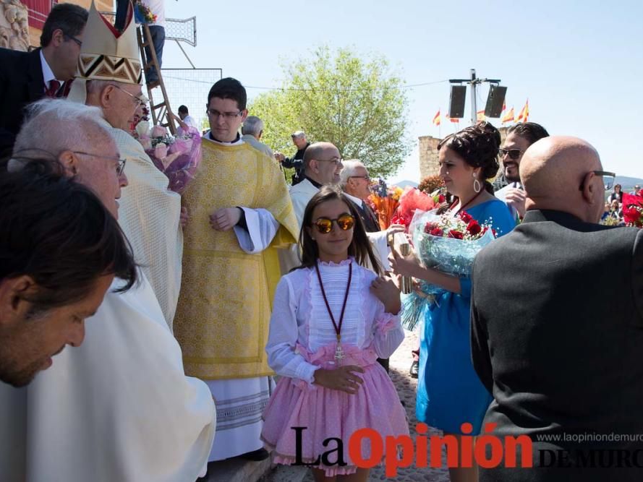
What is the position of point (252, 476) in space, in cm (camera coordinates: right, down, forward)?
(-45, 151, 423)

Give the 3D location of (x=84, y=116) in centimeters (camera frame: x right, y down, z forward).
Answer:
(-81, -42, 224)

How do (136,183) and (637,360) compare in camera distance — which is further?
(136,183)

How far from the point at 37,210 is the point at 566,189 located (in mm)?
1712

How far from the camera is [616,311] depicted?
6.77 ft

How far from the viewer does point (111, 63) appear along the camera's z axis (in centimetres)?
334

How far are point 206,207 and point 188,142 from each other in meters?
0.55

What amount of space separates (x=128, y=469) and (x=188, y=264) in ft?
8.54

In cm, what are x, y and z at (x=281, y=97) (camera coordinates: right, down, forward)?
(-204, -734, 3379)

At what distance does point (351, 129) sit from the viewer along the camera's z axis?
33.3 metres

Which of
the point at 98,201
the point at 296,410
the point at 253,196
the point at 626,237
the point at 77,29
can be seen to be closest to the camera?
the point at 98,201

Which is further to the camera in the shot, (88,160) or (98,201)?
(88,160)

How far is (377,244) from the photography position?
201 inches

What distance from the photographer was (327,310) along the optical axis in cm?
329

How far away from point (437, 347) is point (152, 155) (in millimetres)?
1979

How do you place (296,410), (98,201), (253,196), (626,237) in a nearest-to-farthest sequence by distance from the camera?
(98,201) < (626,237) < (296,410) < (253,196)

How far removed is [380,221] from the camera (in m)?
8.09

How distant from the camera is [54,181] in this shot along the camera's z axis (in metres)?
1.35

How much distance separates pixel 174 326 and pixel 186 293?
24 cm

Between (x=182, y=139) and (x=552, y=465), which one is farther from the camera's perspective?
(x=182, y=139)

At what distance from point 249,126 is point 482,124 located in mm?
5237

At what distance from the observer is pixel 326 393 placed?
316 centimetres

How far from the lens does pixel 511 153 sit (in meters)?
4.43
